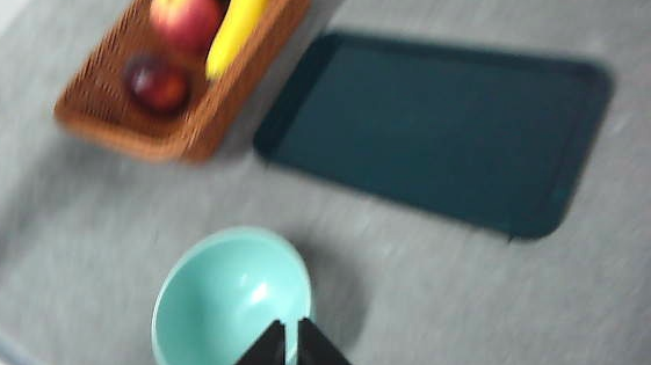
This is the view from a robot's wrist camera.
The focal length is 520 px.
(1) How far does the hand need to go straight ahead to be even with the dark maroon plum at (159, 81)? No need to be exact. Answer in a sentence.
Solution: That'd be 416mm.
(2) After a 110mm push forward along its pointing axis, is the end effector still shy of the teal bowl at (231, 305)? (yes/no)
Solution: yes
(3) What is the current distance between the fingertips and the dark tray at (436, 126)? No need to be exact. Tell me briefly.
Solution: About 340mm straight-line.
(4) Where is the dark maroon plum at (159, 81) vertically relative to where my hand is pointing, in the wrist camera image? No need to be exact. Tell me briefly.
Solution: Around 5mm up, I think.
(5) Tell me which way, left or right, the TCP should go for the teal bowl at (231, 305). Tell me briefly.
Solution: Hmm, left.
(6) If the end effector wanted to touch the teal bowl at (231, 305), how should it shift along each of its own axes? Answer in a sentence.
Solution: The gripper should go 46mm to the left, 149mm down and 257mm forward.
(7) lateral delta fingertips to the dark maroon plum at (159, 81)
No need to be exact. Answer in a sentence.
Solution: It comes to 126mm to the left.
